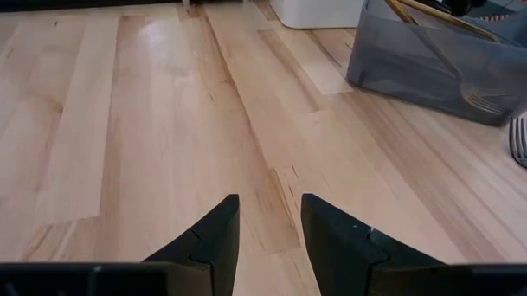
required lateral move for the fork at (x=518, y=142):
right
forward gripper travel left to the fork at (x=518, y=142) (centimeters):
16.6
